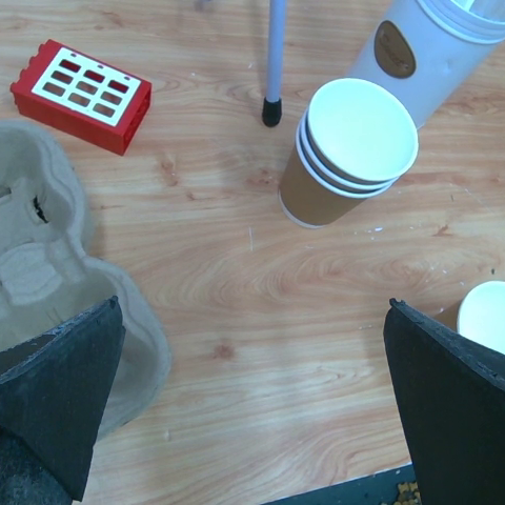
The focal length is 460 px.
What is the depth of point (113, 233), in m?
0.38
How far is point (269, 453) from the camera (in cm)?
35.1
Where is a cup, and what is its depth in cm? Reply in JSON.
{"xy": [352, 155], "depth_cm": 32.6}
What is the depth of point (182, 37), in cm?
47.4
